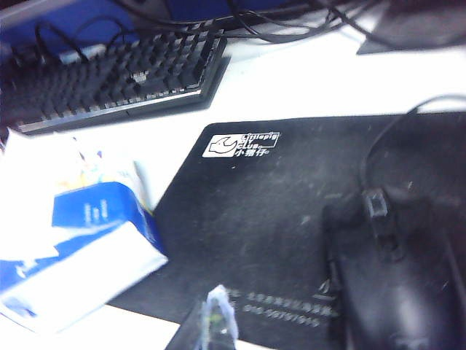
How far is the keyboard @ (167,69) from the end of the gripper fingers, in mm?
351

